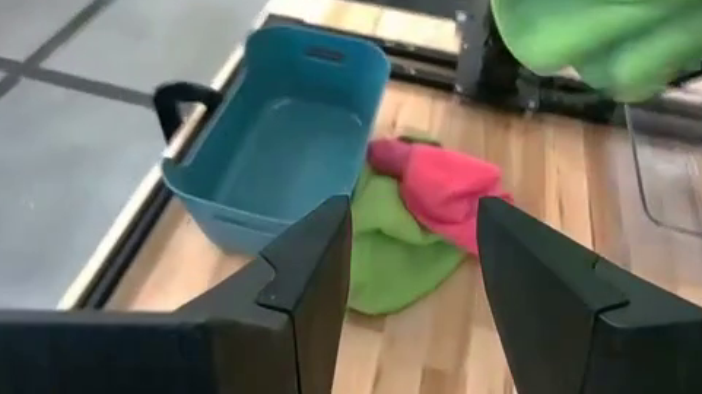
* **the cloth at 447,178 left-right relation to gripper:** right
* **the lime green towel at 405,259 from gripper fingertips:** 0.42 m
* **the cloth at 447,178 forward offset from the fingertips along the approach axis:** 0.40 m
